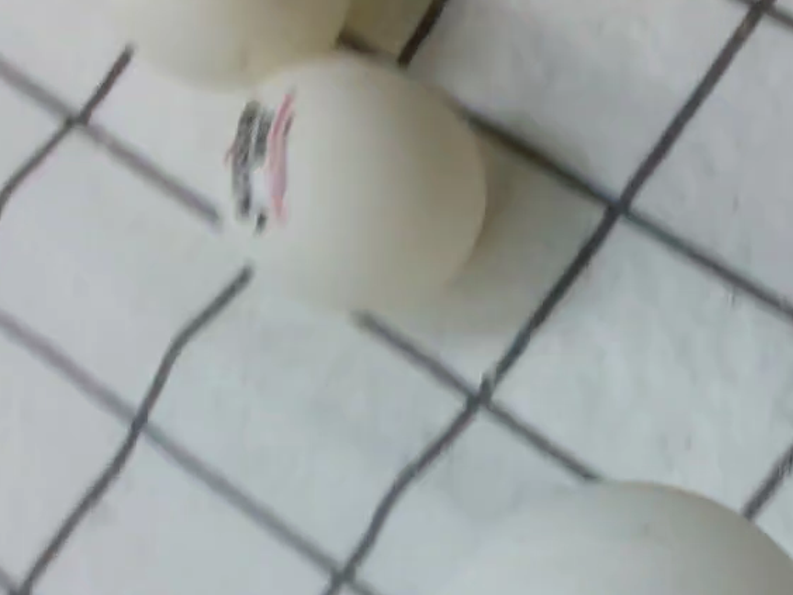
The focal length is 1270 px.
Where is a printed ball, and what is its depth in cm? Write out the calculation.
Position in the image: (356, 163)
Endpoints: (227, 180), (485, 186)
Apparent span = √((485 − 227)² + (186 − 180)²) = 258 px
Actual span ≈ 3.7 cm
Depth = focal length × actual span ÷ apparent span = 1270 × 3.7 ÷ 258 = 18.2 cm
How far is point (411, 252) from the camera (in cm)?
18.4
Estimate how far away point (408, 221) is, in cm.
18.1
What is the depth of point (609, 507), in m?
0.11
